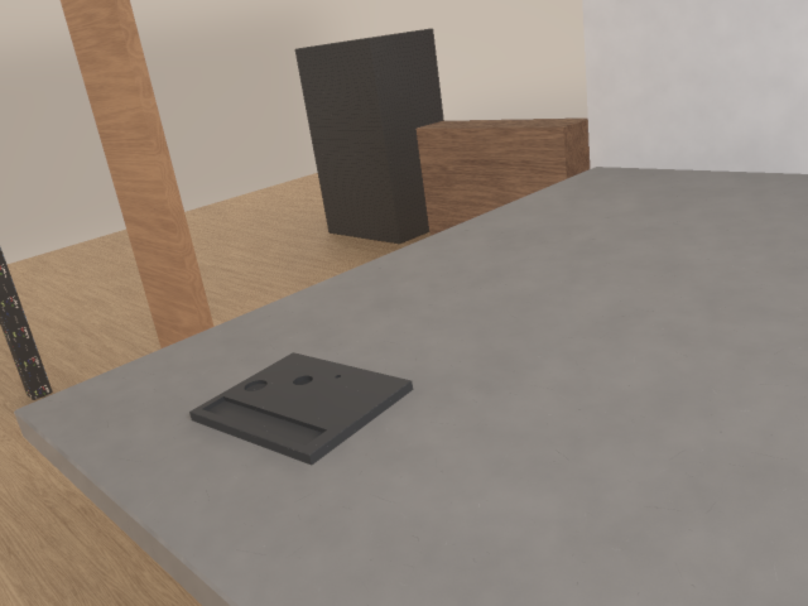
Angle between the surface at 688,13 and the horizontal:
90 degrees
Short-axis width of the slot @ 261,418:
2 cm
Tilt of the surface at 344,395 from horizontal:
0 degrees
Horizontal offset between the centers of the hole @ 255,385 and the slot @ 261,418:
6 cm
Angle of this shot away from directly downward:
69 degrees
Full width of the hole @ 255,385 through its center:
2 cm
